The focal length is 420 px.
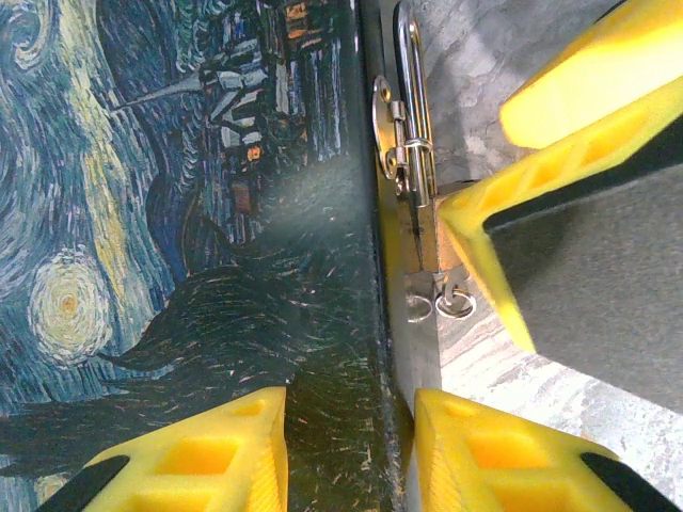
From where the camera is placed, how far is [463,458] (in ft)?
0.20

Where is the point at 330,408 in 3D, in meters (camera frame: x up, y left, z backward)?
(-0.031, 0.002, -0.086)

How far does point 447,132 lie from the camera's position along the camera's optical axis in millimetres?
160

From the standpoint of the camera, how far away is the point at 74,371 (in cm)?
11.8

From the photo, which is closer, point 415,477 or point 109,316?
point 415,477

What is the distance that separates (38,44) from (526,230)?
13.3 cm

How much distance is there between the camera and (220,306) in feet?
0.31

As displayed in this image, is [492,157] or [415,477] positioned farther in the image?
[492,157]

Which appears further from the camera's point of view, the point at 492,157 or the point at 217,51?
the point at 492,157

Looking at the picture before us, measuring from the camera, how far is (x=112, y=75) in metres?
0.11

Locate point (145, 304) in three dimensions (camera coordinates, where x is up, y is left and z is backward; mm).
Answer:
(-12, 49, -105)

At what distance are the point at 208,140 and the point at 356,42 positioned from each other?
3.9 cm

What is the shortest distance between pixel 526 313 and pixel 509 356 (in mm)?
88

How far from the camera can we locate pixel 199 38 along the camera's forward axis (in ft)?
0.32

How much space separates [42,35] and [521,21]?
154 millimetres

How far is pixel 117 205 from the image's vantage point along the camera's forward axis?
107 mm

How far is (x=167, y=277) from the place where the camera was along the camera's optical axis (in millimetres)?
102

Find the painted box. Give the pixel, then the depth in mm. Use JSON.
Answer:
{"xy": [161, 213], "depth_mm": 101}
